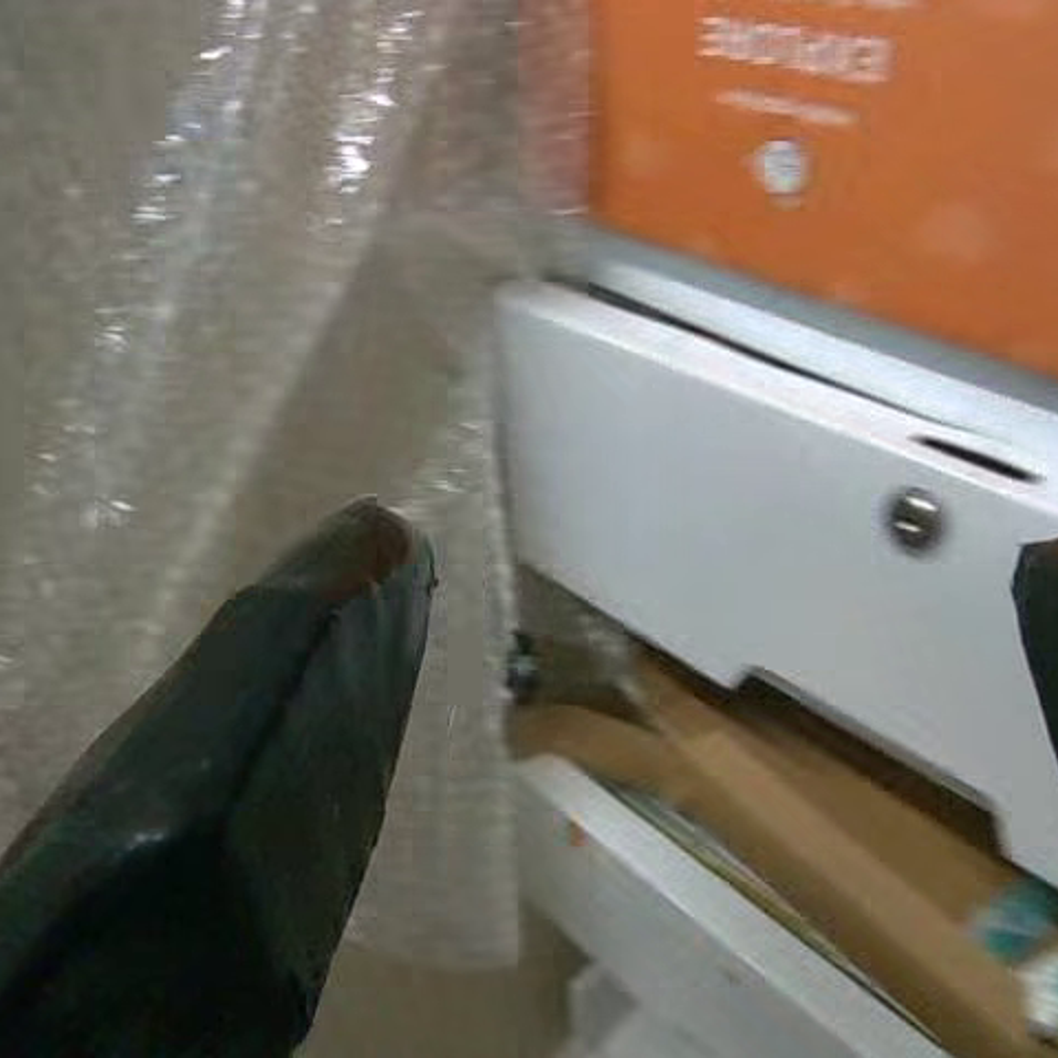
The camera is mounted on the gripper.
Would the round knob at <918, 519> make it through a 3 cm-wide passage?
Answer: yes
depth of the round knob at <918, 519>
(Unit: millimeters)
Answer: 283 mm
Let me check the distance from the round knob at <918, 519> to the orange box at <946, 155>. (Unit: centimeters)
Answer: 10.7 cm
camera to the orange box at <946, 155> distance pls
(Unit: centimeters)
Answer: 24.6 cm
